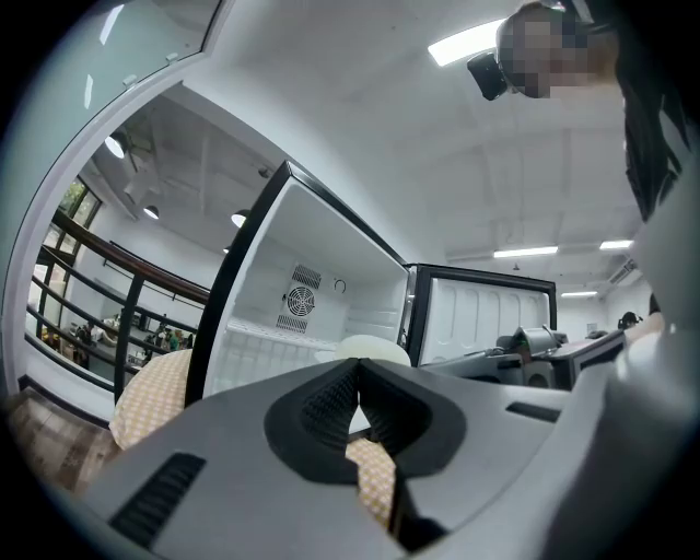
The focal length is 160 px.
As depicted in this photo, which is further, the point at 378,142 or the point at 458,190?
the point at 458,190

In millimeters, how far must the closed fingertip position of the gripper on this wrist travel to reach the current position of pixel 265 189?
239

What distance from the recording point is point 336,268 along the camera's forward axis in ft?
1.67

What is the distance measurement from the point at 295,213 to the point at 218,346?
25.0 centimetres

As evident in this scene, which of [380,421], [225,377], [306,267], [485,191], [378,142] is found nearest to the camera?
[380,421]

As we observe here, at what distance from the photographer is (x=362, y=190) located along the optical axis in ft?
5.75

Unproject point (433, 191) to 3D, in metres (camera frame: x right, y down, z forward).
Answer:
(1.434, -1.569, 2.574)

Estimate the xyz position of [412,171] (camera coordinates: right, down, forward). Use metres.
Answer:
(0.970, -1.766, 2.315)

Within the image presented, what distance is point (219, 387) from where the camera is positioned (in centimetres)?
26.2

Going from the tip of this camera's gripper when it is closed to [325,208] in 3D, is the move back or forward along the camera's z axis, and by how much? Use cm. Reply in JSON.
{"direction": "forward", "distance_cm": 16.5}

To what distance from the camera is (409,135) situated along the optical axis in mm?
1811

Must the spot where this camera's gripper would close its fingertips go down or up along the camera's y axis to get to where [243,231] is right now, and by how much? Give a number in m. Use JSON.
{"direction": "up", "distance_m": 0.114}

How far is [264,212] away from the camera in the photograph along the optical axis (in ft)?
0.65

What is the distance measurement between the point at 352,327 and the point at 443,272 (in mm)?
309

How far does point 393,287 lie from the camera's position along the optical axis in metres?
0.46

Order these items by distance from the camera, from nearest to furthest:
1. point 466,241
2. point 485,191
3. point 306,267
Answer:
1. point 306,267
2. point 485,191
3. point 466,241

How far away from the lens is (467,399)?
0.169ft

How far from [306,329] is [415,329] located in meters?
0.29

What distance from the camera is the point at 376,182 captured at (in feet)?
6.40

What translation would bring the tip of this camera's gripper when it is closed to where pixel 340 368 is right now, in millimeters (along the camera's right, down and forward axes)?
(-15, 0, -17)

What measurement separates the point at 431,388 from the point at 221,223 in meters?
4.02

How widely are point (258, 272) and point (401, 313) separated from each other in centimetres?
37.4

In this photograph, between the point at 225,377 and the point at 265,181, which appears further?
the point at 265,181

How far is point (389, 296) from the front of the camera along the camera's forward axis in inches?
17.90

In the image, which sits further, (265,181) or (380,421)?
(265,181)

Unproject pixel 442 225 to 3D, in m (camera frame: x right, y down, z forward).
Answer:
(1.926, -1.168, 3.223)

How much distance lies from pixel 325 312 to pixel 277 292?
16.1 centimetres
